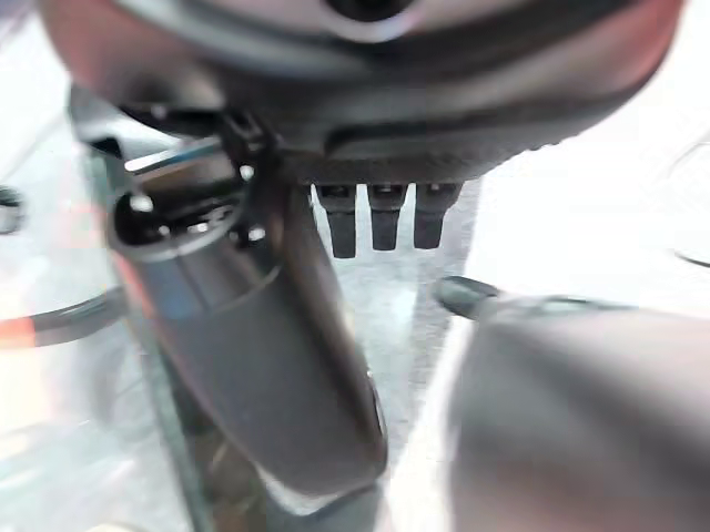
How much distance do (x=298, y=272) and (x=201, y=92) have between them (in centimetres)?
2.8

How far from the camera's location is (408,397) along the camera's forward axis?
580 millimetres

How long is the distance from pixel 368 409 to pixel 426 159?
5.7 centimetres

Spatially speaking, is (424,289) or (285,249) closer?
(285,249)

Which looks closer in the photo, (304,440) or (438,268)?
(304,440)

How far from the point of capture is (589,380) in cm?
16.7

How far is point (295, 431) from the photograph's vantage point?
0.220ft

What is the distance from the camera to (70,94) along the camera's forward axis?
54mm

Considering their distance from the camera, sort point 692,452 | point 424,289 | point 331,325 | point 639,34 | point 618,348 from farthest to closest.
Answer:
point 424,289 > point 618,348 > point 692,452 > point 331,325 > point 639,34

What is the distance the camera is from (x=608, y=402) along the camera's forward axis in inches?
5.99

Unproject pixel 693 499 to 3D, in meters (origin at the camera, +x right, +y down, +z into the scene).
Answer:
(0.114, 0.075, 0.108)

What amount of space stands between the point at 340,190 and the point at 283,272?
83 millimetres

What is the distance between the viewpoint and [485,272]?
22.22 inches

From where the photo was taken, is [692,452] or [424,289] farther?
[424,289]

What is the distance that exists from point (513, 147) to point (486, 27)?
23mm

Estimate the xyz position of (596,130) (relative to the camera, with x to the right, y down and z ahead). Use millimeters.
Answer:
(368, -221, 507)

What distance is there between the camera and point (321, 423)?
6.8 cm

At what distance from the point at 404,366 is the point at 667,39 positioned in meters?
0.56

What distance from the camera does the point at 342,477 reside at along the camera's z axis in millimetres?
81

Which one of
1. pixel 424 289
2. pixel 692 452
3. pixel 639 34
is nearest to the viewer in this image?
pixel 639 34

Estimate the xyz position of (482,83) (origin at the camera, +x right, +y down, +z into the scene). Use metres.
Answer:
(0.017, -0.025, 0.043)

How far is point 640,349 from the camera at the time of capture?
171mm

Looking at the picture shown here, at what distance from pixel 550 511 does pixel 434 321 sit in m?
0.39
